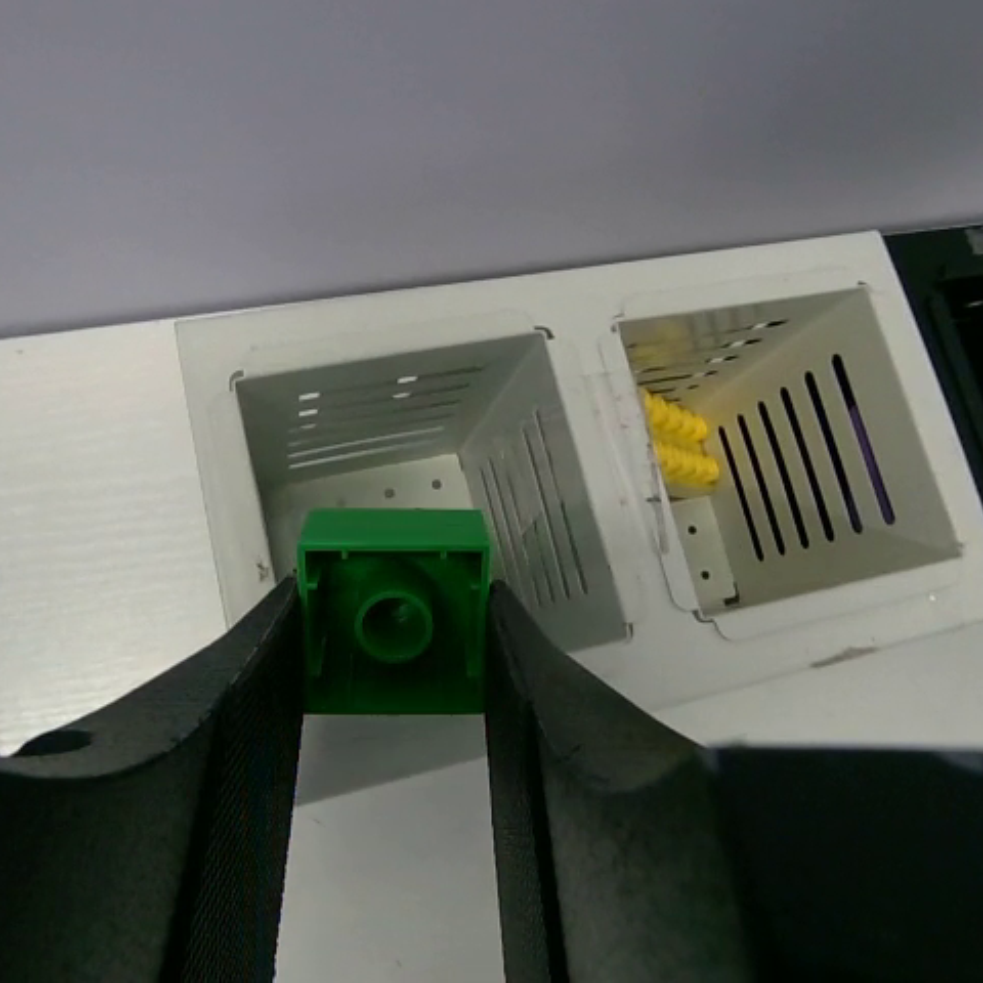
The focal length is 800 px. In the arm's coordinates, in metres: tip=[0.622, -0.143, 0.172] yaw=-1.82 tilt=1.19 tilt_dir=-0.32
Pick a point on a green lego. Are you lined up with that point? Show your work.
Green lego: at (394, 578)
Spot straight below the gripper: (397, 591)
Offset right in the image ≈ -0.002 m
Offset up in the image ≈ 0.000 m
Image right, in the arm's axes = (cos(yaw), sin(yaw)) = (cos(-1.82), sin(-1.82)) = (-0.247, -0.969)
Image up, in the arm's axes = (-sin(yaw), cos(yaw)) = (0.969, -0.247)
Move = offset right × image right + offset up × image up = -0.002 × (-0.247, -0.969) + 0.000 × (0.969, -0.247) = (0.000, 0.002) m
Goal = tip + move = (0.622, -0.143) + (0.000, 0.002) = (0.622, -0.141) m
Distance to move = √(0.000² + 0.002²) = 0.002 m
Lined up (within 0.02 m)? 0.002 < 0.02, so yes
